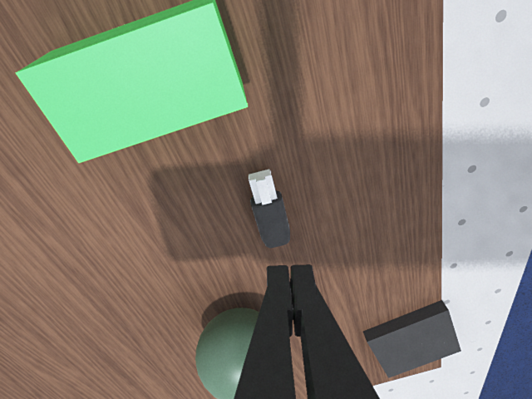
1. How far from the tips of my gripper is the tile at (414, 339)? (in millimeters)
about 180 millimeters
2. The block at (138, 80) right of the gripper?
no
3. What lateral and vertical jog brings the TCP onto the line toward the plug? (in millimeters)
8 millimeters to the left, then 8 millimeters up
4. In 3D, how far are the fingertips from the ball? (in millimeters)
about 80 millimeters
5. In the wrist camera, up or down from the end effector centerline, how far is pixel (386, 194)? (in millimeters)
5 millimeters up
